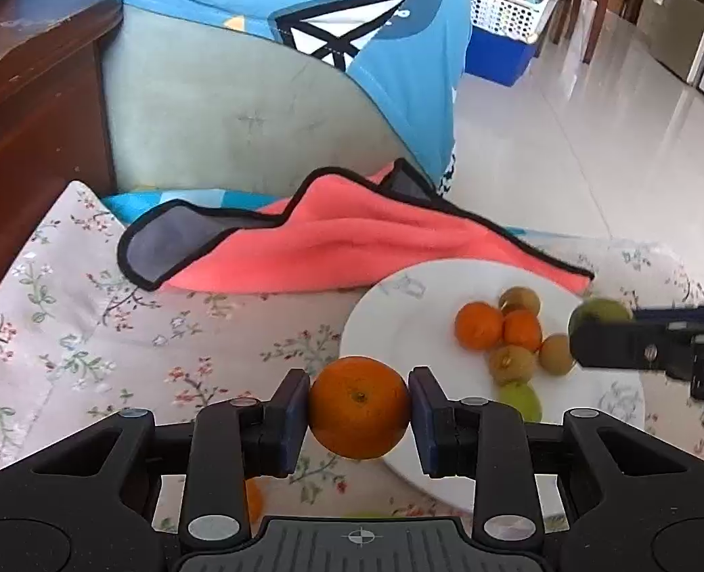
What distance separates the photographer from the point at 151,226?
352 mm

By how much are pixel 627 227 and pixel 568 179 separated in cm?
21.3

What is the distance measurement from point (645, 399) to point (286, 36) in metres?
0.383

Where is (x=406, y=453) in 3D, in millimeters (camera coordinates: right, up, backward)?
(29, -89, -258)

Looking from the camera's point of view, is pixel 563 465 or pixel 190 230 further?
pixel 190 230

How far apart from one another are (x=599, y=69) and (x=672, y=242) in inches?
60.21

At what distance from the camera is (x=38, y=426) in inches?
9.82

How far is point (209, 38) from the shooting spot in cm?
36.3

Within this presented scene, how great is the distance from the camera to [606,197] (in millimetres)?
1195

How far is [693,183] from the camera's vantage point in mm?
1381

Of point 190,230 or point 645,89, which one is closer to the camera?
point 190,230

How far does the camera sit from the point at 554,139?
1403mm

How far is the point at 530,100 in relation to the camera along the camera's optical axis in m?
1.621

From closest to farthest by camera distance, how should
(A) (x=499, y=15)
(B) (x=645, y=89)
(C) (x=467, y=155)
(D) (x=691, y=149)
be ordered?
(C) (x=467, y=155) → (A) (x=499, y=15) → (D) (x=691, y=149) → (B) (x=645, y=89)

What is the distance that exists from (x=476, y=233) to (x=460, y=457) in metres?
0.312

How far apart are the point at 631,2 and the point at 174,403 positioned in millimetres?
4751

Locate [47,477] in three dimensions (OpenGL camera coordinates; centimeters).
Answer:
(-4.8, -3.1, -6.6)

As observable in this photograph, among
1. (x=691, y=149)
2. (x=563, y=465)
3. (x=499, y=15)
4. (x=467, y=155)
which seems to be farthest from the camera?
(x=691, y=149)

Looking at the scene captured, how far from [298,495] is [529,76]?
1.982m

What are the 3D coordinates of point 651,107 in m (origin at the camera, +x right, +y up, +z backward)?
(1.346, 0.789, -1.880)

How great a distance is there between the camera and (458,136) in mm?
1317

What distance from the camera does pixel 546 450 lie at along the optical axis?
3.65 inches

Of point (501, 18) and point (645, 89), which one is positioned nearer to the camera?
point (501, 18)
